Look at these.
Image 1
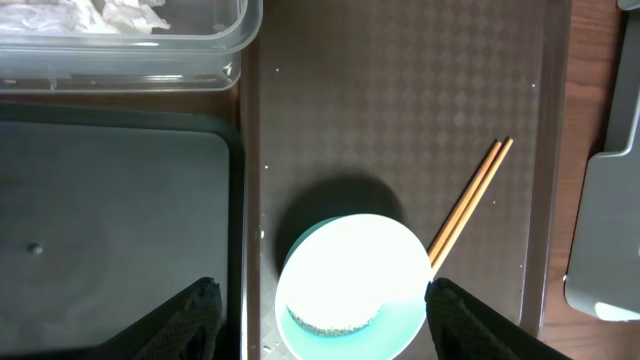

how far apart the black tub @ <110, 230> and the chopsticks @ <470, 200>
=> 30.0 cm
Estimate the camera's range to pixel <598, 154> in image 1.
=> 34.0 cm
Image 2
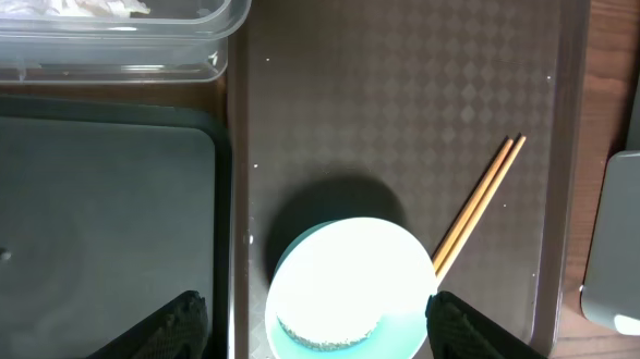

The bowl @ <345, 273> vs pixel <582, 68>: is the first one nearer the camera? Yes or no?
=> Yes
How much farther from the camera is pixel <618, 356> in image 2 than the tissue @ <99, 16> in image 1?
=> 20.2 cm
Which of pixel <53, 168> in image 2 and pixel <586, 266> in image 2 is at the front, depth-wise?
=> Pixel <53, 168> in image 2
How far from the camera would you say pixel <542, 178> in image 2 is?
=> 32.6 cm
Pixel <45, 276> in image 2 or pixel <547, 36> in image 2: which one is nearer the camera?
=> Pixel <45, 276> in image 2
